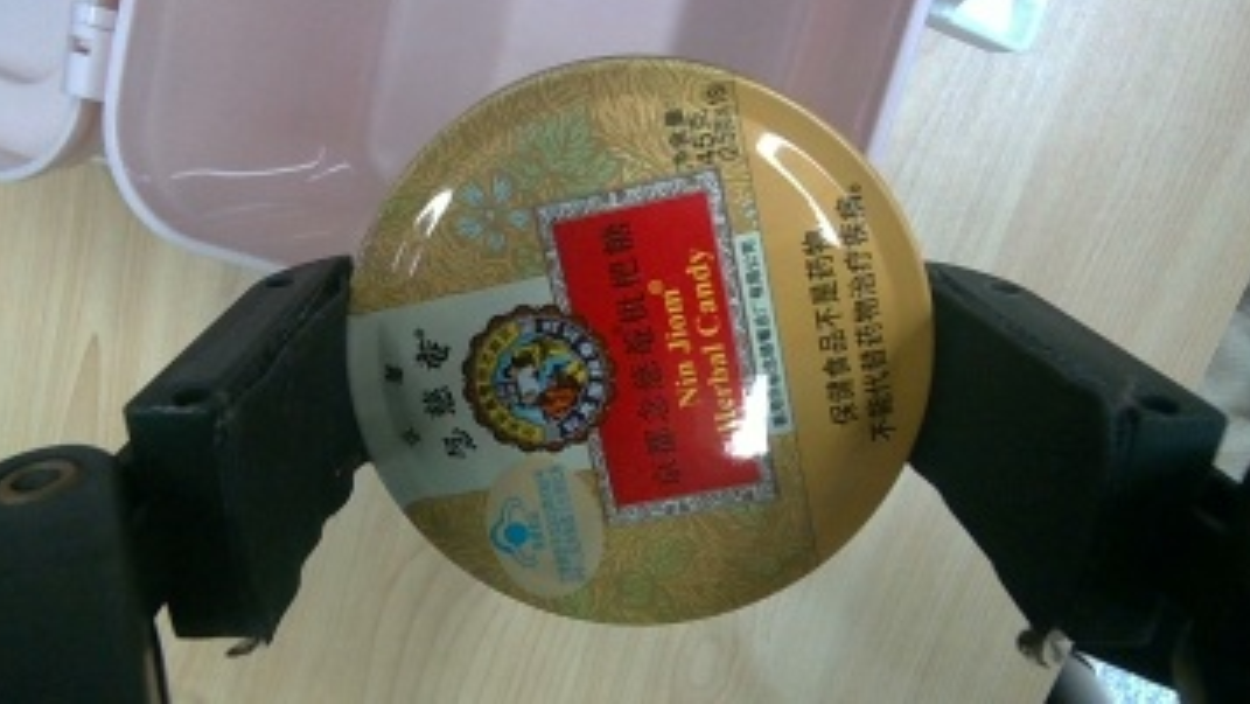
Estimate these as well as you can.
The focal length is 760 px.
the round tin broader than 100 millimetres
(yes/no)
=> No
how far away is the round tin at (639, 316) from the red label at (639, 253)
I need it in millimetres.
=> 7 millimetres
